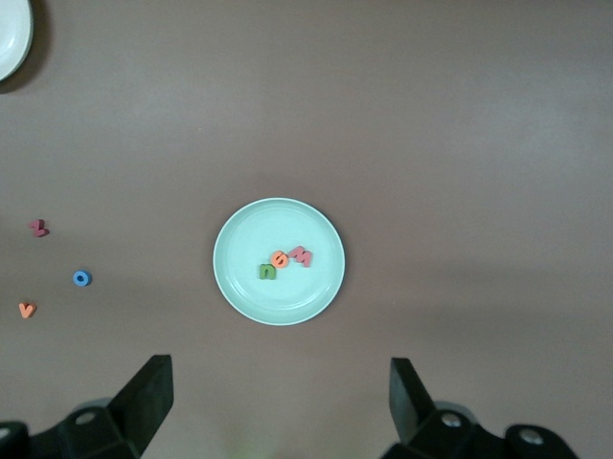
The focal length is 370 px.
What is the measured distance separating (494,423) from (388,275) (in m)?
0.318

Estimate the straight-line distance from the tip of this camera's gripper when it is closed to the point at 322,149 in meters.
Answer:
0.431

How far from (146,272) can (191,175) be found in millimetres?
176

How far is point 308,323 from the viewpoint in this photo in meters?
0.601

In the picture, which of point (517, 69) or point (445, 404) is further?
point (445, 404)

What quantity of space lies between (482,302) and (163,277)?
512 millimetres

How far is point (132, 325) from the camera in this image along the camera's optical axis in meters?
0.615

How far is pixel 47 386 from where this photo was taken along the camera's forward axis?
0.641 m

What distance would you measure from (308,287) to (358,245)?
10.2 cm

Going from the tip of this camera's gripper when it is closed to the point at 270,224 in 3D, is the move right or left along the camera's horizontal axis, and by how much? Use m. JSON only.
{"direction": "left", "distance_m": 0.048}

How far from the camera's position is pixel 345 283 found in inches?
23.13

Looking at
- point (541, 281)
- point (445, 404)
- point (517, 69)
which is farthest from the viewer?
point (445, 404)

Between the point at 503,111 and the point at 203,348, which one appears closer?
the point at 503,111

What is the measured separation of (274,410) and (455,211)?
0.445 metres

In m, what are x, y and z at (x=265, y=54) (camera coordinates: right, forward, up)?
(-0.062, 0.533, 0.256)

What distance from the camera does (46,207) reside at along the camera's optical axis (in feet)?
1.919

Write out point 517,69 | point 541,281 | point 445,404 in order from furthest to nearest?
point 445,404 > point 541,281 > point 517,69

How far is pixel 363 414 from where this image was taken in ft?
2.054

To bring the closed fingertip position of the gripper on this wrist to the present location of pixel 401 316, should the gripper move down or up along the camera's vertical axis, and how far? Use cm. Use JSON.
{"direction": "down", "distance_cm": 7.8}

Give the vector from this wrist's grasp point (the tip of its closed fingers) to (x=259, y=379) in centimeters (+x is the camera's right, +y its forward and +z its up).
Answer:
(-7.3, 45.8, -19.0)

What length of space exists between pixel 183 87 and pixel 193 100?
0.024m

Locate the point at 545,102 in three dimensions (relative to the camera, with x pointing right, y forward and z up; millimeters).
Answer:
(342, 530, 186)

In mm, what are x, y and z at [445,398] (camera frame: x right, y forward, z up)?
(229, 615, -280)

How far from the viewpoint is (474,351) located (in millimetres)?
599

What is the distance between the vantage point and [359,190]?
0.562m

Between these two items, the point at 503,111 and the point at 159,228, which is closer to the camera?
the point at 503,111

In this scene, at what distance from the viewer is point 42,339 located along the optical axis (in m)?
0.626
